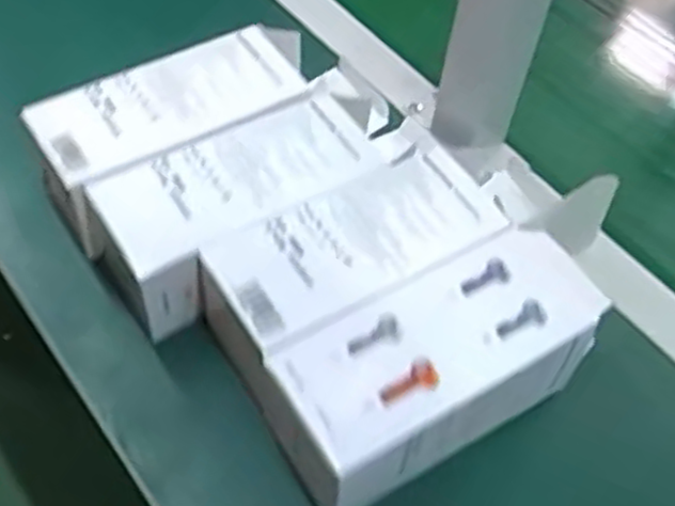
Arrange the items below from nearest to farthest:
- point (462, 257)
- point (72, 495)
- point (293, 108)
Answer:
point (462, 257) → point (293, 108) → point (72, 495)

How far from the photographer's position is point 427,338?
0.40 metres

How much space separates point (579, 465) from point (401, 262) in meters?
0.22

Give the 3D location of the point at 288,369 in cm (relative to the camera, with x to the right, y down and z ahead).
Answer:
(-2.3, 5.6, 38.3)

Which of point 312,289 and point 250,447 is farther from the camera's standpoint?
point 250,447

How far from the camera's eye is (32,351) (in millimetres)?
1314

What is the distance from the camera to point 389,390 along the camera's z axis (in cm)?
37.8

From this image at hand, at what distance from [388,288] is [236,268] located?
0.08 m

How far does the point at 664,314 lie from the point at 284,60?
0.963 ft

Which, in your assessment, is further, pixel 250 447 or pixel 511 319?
pixel 250 447

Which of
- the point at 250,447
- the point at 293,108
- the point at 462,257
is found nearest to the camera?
the point at 462,257

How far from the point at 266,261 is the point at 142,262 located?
0.212 feet

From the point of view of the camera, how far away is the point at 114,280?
19.33 inches

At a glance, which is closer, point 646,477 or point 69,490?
point 646,477

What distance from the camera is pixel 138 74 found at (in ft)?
1.65

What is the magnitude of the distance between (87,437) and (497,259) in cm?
105.2

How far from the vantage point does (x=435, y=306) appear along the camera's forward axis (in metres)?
0.41

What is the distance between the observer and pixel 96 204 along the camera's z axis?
0.43m

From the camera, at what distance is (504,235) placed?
44.4 cm

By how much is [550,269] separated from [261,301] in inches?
6.27

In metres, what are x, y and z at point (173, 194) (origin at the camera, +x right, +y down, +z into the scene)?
(-0.093, -0.033, 0.450)

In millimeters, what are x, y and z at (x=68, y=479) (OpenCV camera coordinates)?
(-437, 369, 1295)

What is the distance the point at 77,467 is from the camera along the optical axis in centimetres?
129.3
